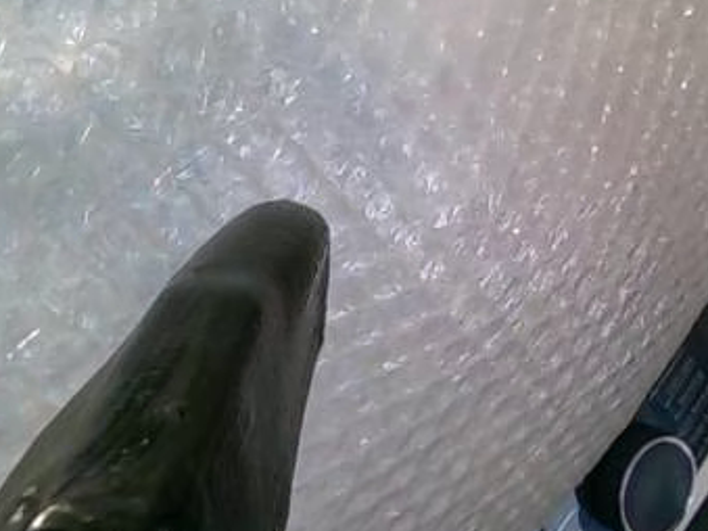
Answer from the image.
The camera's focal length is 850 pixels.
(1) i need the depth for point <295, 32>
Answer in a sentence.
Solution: The distance between the lens and point <295, 32> is 13.9 centimeters.
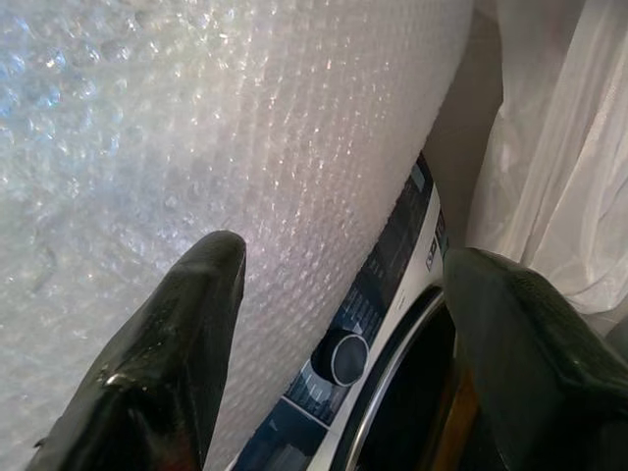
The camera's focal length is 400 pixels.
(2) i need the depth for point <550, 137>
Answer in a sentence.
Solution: The distance between the lens and point <550, 137> is 42.2 centimeters.
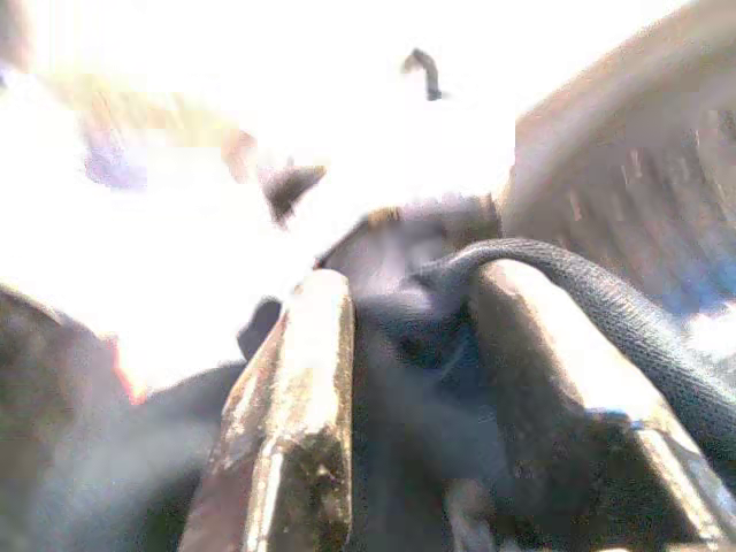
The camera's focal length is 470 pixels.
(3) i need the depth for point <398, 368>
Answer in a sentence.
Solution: The distance between the lens and point <398, 368> is 10.3 centimeters.
